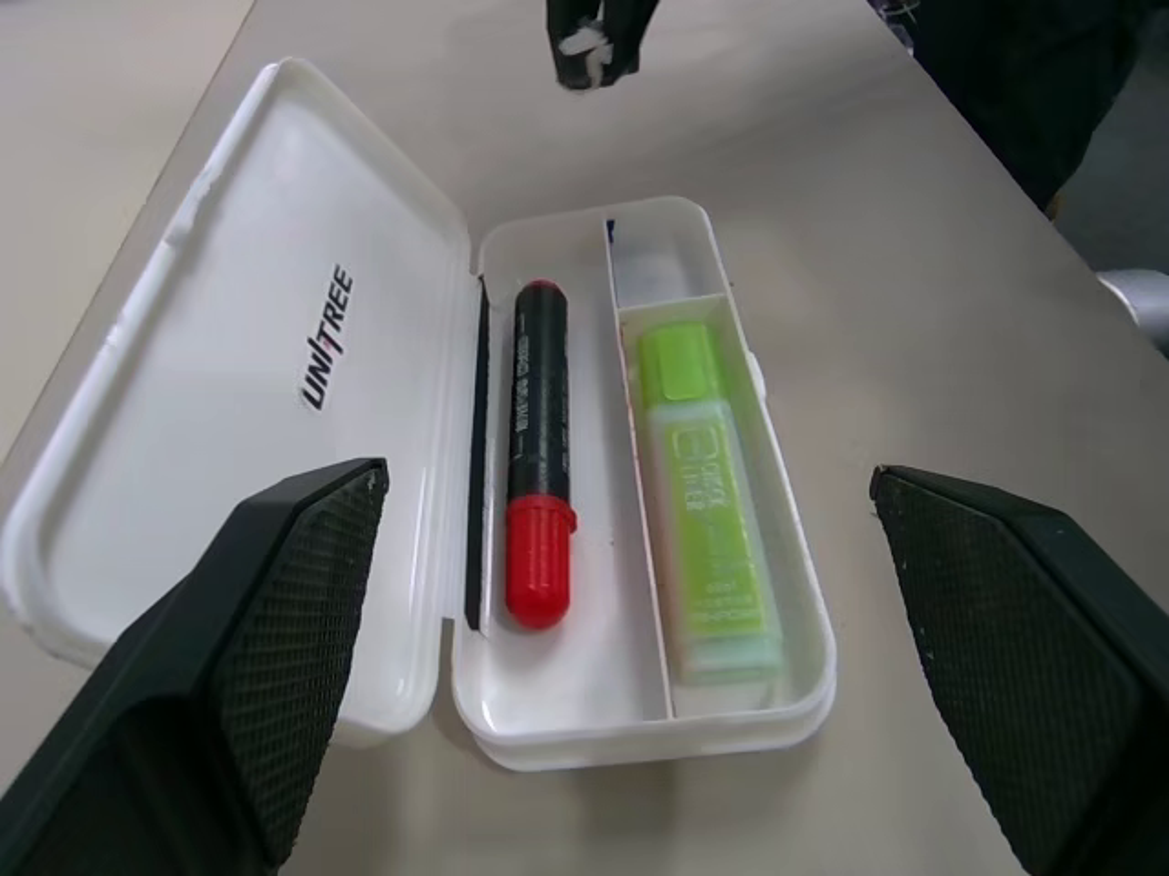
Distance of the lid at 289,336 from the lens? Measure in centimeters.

Approximately 17.1 cm.

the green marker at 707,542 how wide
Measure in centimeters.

Approximately 2.6 cm.

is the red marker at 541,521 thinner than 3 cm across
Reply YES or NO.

YES.

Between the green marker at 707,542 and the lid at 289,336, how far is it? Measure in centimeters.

Approximately 11.3 cm.

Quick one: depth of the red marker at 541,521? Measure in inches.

Approximately 7.6 in.

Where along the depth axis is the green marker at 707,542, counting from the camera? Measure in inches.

Approximately 7.0 in.

